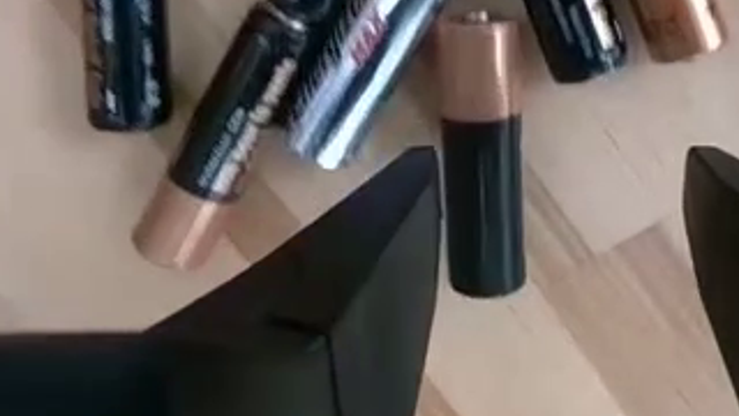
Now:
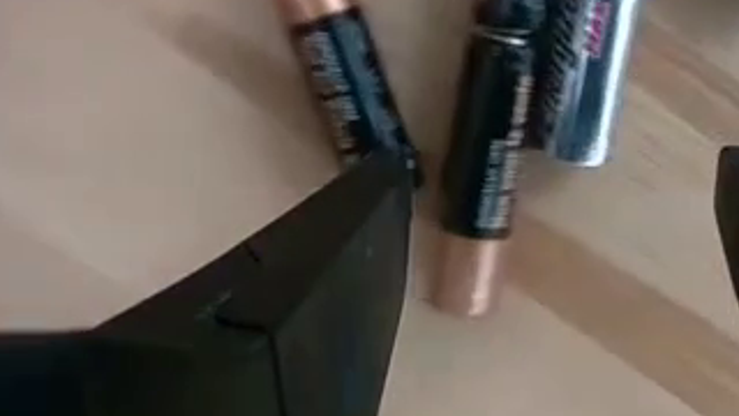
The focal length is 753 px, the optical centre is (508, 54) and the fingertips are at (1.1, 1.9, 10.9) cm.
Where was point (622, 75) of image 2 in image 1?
[382, 92]
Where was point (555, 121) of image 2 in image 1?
[303, 112]
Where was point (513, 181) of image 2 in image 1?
[247, 153]
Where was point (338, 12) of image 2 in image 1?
out of view
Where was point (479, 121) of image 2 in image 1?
[237, 85]
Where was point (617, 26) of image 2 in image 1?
[390, 48]
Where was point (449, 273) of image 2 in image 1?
[162, 221]
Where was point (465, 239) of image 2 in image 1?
[184, 192]
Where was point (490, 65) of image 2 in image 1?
[260, 39]
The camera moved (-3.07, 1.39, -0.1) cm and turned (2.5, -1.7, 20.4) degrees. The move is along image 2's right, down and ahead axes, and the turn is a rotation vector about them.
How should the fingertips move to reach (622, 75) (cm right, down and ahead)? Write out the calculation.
Match in image 1: (382, 92)
Lens distortion: small
Corrected for the turn = (382, 92) rotated by (-2.5, 1.7, -20.4) degrees = (431, 162)
Parallax in x = 431 − 622 = -191 px
Pixels from centre = 431 − 508 = -77 px
Depth = (focal length × move right − pixels from centre × move ahead) ÷ parallax = (753 × (-3.07) − (-77) × (-0.1)) ÷ (-191) = (-2311.71 − 7.7) ÷ (-191) = -2319.41 ÷ (-191) = 12.1 cm
Right of the camera = (x − centre x) × depth ÷ focal length = (622 − 508) × 12.1 ÷ 753 = 1.8 cm
Down from the camera = (y − centre y) × depth ÷ focal length = (75 − 54) × 12.1 ÷ 753 = 0.3 cm
Offset = (right, down, depth) − fingertips = (1.8, 0.3, 12.1) − (1.1, 1.9, 10.9) = (0.7, -1.6, 1.2) cm
If I closed now, would that point be between the fingertips? no
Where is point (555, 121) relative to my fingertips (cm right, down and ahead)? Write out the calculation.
Match in image 1: (303, 112)
Lens distortion: small
Corrected for the turn = (303, 112) rotated by (-2.5, 1.7, -20.4) degrees = (364, 208)
Parallax in x = 364 − 555 = -191 px
Pixels from centre = 364 − 508 = -144 px
Depth = (focal length × move right − pixels from centre × move ahead) ÷ parallax = (753 × (-3.07) − (-144) × (-0.1)) ÷ (-191) = (-2311.71 − 14.4) ÷ (-191) = -2326.11 ÷ (-191) = 12.2 cm
Right of the camera = (x − centre x) × depth ÷ focal length = (555 − 508) × 12.2 ÷ 753 = 0.8 cm
Down from the camera = (y − centre y) × depth ÷ focal length = (121 − 54) × 12.2 ÷ 753 = 1.1 cm
Offset = (right, down, depth) − fingertips = (0.8, 1.1, 12.2) − (1.1, 1.9, 10.9) = (-0.3, -0.8, 1.3) cm
If I closed now, would that point be between the fingertips? maybe
